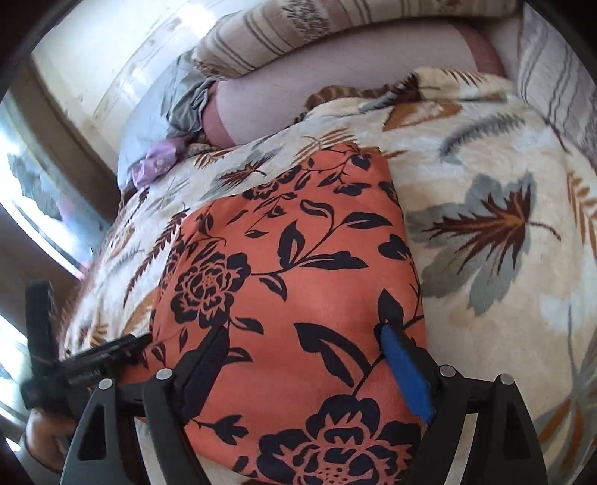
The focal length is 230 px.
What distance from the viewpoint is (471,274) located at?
0.444 ft

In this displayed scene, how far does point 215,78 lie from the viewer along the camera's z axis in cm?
36.9

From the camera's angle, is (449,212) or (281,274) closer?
(281,274)

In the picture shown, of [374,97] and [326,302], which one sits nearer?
[326,302]

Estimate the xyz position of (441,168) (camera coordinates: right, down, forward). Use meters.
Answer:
(0.149, -0.101, 0.199)

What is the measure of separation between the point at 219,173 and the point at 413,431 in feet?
1.614

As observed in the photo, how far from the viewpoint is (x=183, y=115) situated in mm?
477

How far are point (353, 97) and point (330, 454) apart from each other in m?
0.492

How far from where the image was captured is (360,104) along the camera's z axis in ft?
1.133

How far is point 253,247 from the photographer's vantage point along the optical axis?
17.2 centimetres

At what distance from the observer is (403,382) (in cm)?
7.8

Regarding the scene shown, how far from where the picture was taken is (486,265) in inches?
5.17

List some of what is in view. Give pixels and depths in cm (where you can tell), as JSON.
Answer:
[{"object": "orange cloth", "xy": [298, 261], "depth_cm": 14.6}, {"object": "bright window", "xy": [33, 208]}]

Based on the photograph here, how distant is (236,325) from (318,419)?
7.8cm

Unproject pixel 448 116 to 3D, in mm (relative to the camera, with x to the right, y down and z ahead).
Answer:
(228, -227, 249)

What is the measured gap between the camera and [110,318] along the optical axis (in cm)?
30.2

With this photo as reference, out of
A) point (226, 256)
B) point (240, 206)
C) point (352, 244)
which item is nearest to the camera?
point (352, 244)

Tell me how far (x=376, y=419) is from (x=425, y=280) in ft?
0.348
